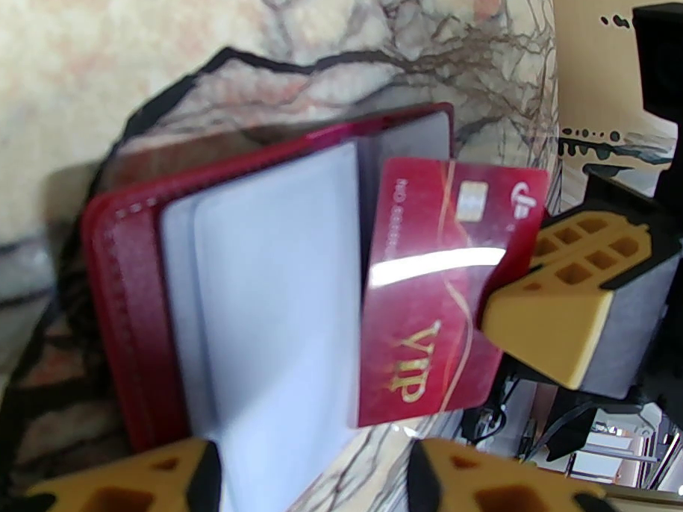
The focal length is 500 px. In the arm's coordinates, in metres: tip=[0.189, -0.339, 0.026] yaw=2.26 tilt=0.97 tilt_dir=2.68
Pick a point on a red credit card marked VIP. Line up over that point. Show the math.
Red credit card marked VIP: at (434, 293)
Where the gripper would land: (244, 424)
Gap right in the image ≈ 0.061 m
Gap up in the image ≈ 0.017 m
Image right, in the arm's axes = (cos(yaw), sin(yaw)) = (cos(2.26), sin(2.26)) = (-0.636, 0.772)
Image up, in the arm's axes = (-sin(yaw), cos(yaw)) = (-0.772, -0.636)
Move = gap right × image right + gap up × image up = 0.061 × (-0.636, 0.772) + 0.017 × (-0.772, -0.636) = (-0.052, 0.036) m
New position = tip + move = (0.189, -0.339) + (-0.052, 0.036) = (0.137, -0.303) m
Length of the move = √((-0.052)² + 0.036²) = 0.063 m
Lined up already (within 0.02 m)? 0.063 ≥ 0.02, so no
